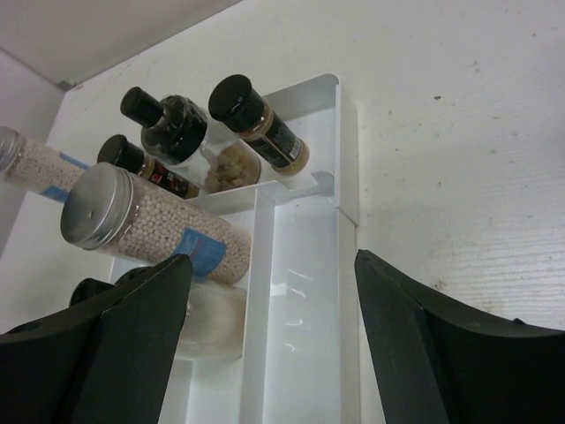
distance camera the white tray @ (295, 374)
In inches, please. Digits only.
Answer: 10.7
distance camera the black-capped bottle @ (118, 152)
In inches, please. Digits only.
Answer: 12.6
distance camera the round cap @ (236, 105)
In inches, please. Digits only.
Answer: 10.2
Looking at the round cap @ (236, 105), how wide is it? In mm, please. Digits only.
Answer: 44
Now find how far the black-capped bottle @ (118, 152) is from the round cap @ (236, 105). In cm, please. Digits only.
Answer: 13.5
